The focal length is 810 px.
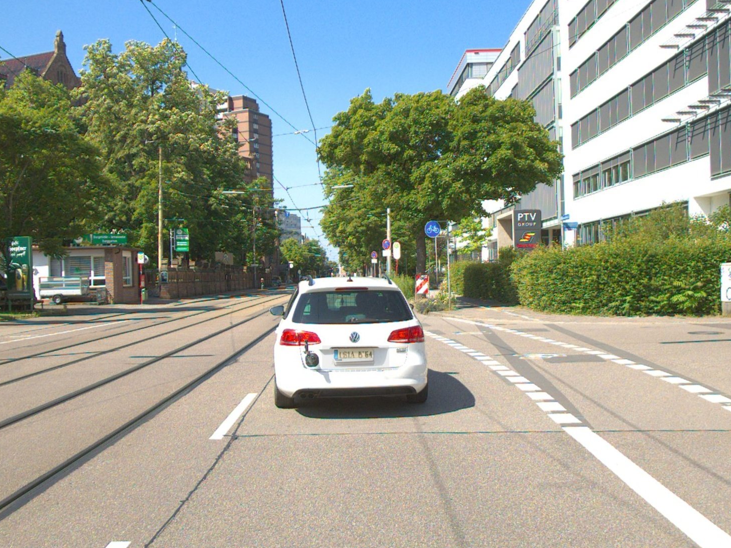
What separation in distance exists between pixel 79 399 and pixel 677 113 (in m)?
31.9

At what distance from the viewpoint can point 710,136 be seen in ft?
107

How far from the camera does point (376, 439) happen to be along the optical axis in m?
7.71

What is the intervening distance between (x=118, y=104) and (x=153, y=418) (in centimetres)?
6765

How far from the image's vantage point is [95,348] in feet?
61.9

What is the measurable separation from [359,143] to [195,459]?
30.2m

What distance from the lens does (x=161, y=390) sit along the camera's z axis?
11172 mm

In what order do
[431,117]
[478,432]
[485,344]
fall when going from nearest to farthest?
[478,432], [485,344], [431,117]

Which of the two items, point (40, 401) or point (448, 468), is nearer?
point (448, 468)

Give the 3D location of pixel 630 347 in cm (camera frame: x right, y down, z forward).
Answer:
(482, 128, 1478)

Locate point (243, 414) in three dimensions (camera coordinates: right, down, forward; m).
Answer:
(-1.36, 1.50, 9.00)

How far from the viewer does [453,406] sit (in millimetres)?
9260

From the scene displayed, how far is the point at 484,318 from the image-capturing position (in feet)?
83.9

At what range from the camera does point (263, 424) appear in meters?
8.41

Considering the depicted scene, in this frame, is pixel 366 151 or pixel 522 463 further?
pixel 366 151

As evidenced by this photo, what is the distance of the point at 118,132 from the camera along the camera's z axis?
70.2 meters

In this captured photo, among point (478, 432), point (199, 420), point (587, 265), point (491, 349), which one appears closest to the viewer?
point (478, 432)

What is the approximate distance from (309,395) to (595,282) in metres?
17.4

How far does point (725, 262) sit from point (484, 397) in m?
15.0

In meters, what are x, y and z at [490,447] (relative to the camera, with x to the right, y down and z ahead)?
(1.10, 1.46, 7.15)

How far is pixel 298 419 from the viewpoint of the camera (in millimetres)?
8668

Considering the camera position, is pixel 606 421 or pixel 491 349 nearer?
pixel 606 421

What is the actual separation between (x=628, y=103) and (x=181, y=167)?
40510 millimetres
